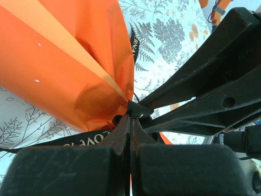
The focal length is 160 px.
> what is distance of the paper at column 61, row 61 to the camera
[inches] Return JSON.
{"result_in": 5.7}
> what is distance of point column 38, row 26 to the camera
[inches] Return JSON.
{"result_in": 5.3}
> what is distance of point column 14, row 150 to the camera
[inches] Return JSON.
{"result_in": 6.2}
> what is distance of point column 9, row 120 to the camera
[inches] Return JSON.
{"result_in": 6.3}
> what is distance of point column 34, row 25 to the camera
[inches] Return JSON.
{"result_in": 5.2}
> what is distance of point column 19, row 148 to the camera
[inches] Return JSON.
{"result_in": 6.3}
